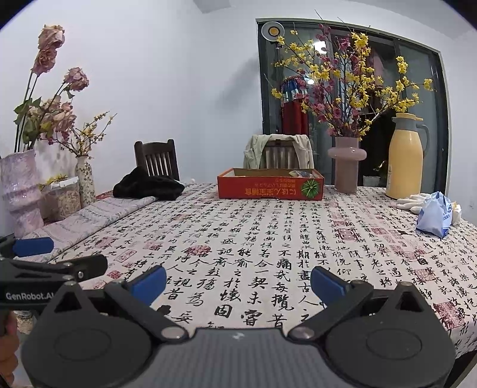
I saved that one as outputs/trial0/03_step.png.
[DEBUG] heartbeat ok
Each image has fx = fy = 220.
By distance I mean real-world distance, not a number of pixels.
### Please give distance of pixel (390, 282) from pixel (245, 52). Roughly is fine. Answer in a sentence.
Measured point to point, pixel (390, 282) and pixel (245, 52) are 2.4 metres apart.

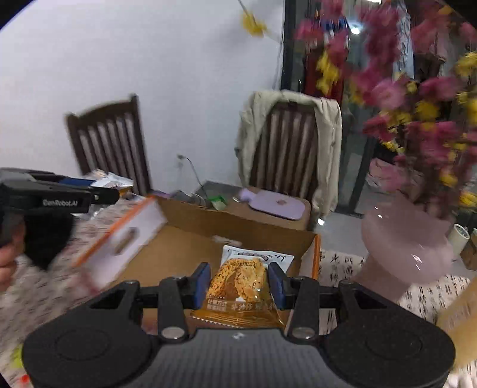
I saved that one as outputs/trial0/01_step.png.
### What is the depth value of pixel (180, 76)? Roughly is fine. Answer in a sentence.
The z-distance from the camera to pixel (180, 76) is 1.2 metres.

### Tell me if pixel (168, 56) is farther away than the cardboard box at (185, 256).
yep

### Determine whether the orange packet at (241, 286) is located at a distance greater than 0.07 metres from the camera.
yep

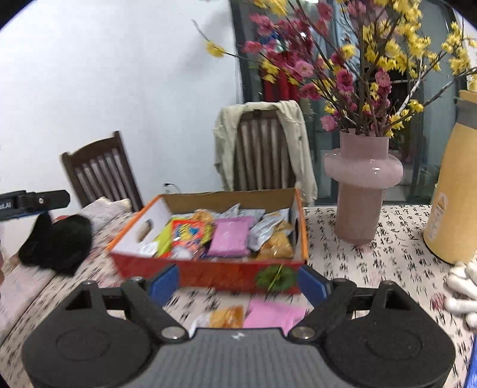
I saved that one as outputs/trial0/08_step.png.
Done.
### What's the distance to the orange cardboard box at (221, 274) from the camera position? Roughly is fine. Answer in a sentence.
The estimated depth of the orange cardboard box at (221, 274) from the camera is 0.3 metres.

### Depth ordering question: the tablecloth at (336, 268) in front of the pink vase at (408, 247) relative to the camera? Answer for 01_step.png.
nope

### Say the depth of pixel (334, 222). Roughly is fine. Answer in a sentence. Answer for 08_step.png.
Pixel (334, 222) appears at a camera distance of 0.4 metres.

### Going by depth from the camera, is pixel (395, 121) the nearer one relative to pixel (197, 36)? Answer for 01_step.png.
yep

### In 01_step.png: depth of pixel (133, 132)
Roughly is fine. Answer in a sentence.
The camera's distance to pixel (133, 132) comes out to 1.0 metres.

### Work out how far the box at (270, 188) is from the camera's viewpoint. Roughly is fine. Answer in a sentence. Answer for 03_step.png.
The image puts the box at (270, 188) at a depth of 0.7 metres.

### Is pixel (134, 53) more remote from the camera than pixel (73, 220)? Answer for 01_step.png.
yep

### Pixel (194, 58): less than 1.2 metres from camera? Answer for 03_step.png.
nope

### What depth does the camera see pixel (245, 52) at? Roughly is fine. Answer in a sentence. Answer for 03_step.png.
The estimated depth of pixel (245, 52) from the camera is 1.8 metres.

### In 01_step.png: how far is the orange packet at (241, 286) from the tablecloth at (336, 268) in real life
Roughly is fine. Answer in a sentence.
The orange packet at (241, 286) lies at a distance from the tablecloth at (336, 268) of about 0.3 metres.

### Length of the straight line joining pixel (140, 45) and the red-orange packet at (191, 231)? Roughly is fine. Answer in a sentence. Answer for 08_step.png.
In the real scene, pixel (140, 45) and the red-orange packet at (191, 231) are separated by 1.5 metres, point to point.

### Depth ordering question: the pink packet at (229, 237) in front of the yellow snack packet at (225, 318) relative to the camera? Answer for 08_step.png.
nope

